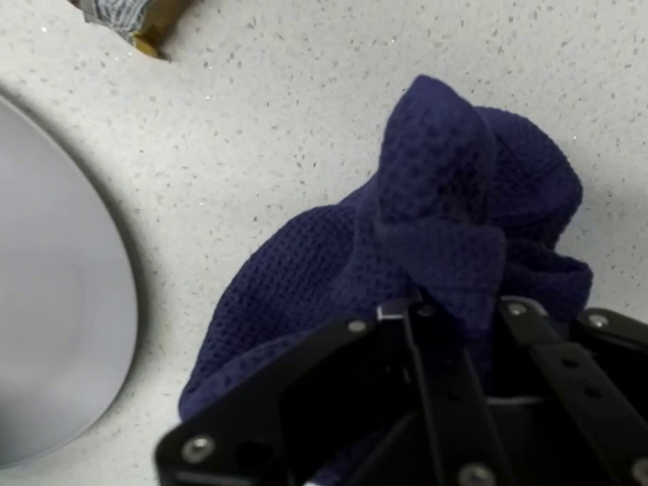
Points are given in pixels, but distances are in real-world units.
Distance (the spot at (222,164), the spot at (467,265)): 17.8 cm
the spot at (4,194) camera range: 27.6 cm
the spot at (145,163) depth: 27.2 cm
estimated 3D distance, the spot at (327,32) to the spot at (237,220): 11.2 cm
measured depth of the spot at (327,32): 24.5 cm
deeper of the spot at (341,46) and the spot at (467,265): the spot at (341,46)
